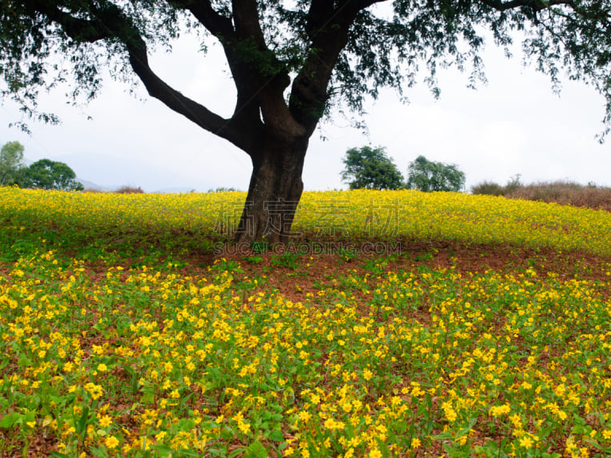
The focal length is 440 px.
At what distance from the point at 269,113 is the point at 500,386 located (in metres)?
7.42

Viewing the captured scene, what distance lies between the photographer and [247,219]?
1043 cm

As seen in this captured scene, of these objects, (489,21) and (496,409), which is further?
(489,21)

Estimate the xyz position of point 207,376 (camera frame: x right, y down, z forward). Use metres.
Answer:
(-0.97, 1.45, 4.35)

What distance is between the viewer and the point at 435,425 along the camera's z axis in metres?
3.86

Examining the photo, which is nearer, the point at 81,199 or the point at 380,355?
the point at 380,355

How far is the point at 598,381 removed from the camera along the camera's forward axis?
488 cm

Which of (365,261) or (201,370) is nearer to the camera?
(201,370)

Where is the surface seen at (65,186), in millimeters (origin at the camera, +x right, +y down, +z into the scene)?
(-33640, -5971, 62030)

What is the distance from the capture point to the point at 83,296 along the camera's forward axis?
6.44 m

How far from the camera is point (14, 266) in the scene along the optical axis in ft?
25.5

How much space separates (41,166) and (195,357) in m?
69.5

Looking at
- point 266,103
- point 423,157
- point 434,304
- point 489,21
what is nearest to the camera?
point 434,304

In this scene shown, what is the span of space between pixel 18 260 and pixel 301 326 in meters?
5.52

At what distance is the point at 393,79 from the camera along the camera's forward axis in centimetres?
1272

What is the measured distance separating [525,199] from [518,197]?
31.7 inches

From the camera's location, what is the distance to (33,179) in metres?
59.8

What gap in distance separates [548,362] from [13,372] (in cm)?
632

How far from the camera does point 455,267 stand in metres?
10.4

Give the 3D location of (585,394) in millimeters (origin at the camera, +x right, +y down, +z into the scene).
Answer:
(3020, 1791, 4755)

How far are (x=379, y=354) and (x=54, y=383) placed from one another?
10.1 feet

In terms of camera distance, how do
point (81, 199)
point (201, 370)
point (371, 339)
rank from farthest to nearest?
1. point (81, 199)
2. point (371, 339)
3. point (201, 370)

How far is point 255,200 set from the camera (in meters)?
10.4
